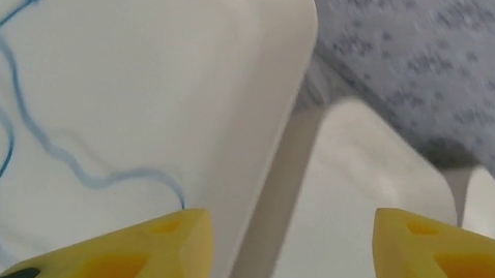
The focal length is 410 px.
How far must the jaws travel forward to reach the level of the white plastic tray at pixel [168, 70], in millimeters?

Roughly 232mm.

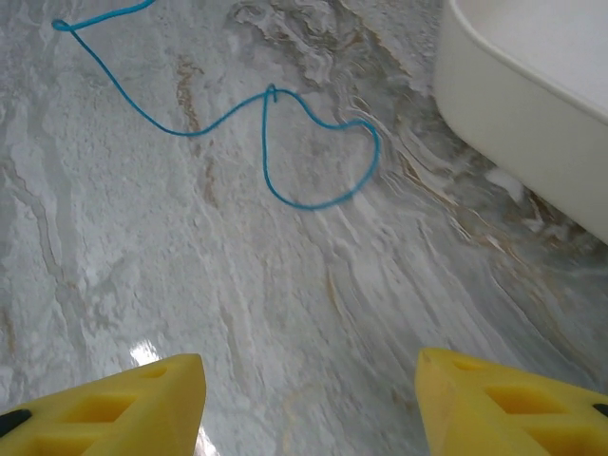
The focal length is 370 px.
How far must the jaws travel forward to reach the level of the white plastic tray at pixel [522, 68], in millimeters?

Roughly 74mm.

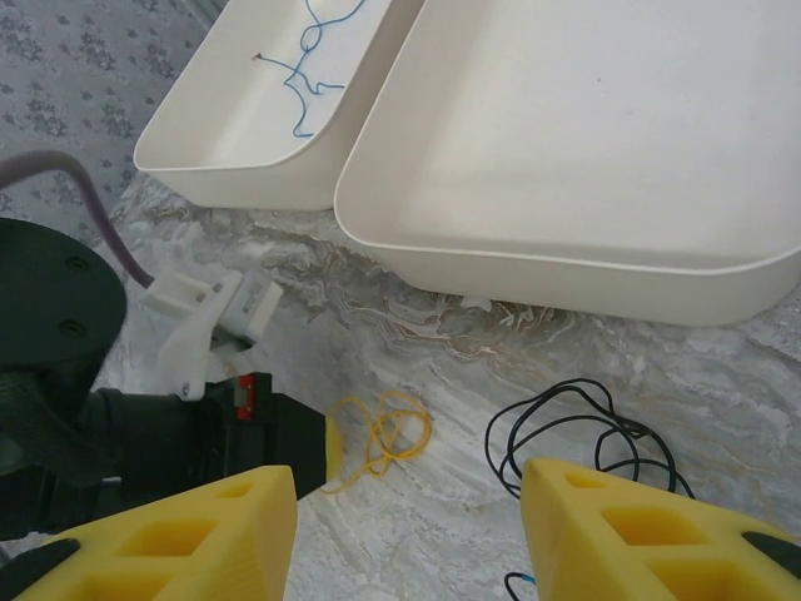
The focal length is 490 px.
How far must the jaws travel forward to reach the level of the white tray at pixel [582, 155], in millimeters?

Roughly 270mm.

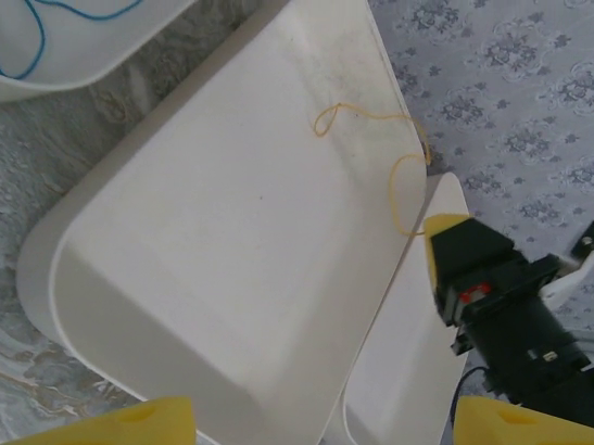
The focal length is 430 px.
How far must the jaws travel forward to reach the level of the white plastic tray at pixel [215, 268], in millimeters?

Roughly 240mm.

